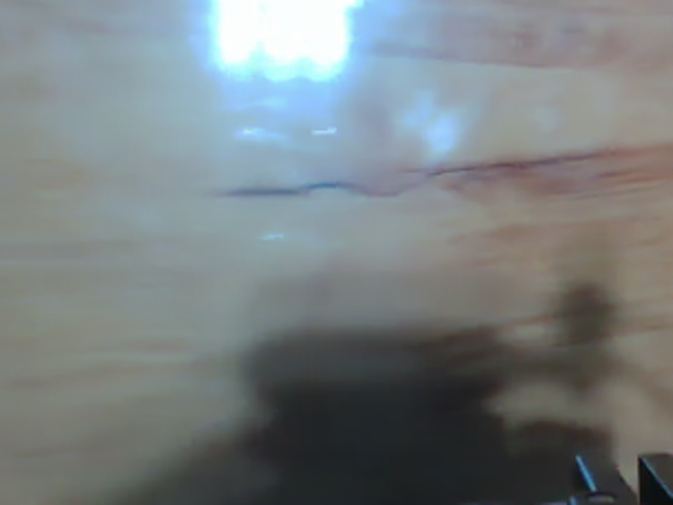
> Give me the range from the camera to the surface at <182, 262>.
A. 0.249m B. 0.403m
B
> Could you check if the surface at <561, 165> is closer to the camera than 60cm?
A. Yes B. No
A
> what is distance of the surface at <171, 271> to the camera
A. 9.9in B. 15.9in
B
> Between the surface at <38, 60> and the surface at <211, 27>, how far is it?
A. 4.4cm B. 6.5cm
B
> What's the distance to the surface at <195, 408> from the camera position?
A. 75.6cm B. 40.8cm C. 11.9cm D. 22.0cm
B
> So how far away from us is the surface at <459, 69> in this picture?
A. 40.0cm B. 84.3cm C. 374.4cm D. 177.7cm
A
